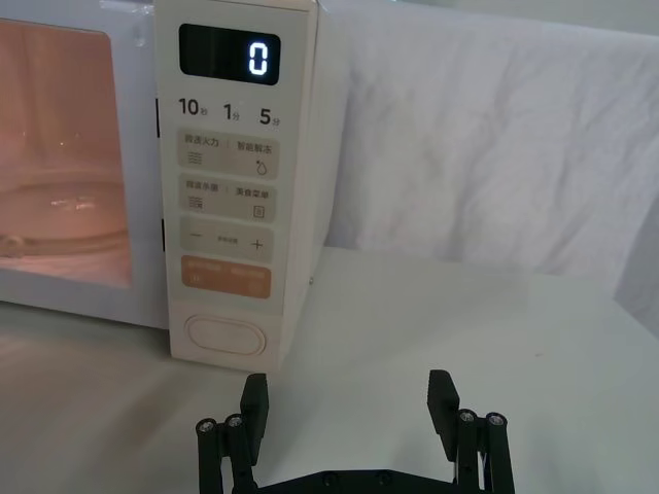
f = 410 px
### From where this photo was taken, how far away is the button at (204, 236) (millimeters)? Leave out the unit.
247

